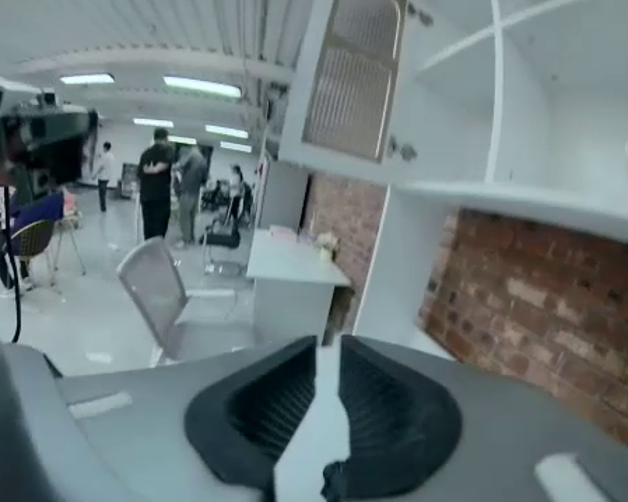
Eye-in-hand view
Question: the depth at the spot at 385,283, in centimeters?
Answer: Roughly 63.3 centimetres.

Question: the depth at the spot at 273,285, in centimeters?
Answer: Roughly 119.5 centimetres.

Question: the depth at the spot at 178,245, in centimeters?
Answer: Roughly 344.8 centimetres.

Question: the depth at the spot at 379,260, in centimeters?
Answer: Roughly 60.5 centimetres.

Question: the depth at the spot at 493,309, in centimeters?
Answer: Roughly 50.0 centimetres.

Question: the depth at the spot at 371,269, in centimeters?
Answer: Roughly 61.0 centimetres.

